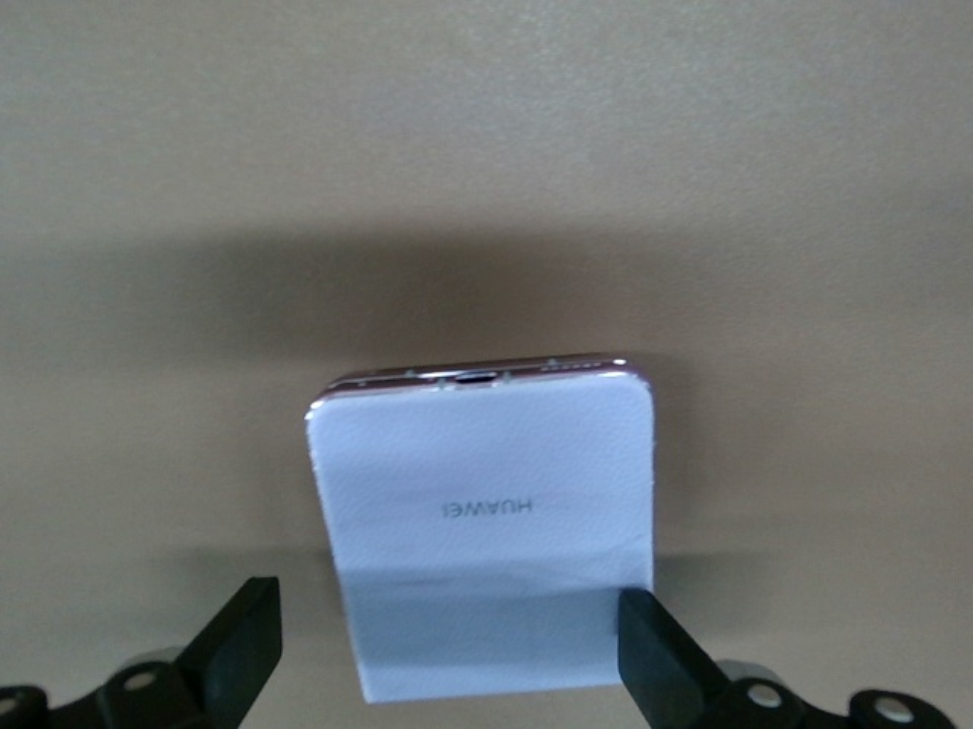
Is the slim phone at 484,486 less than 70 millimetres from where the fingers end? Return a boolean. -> true
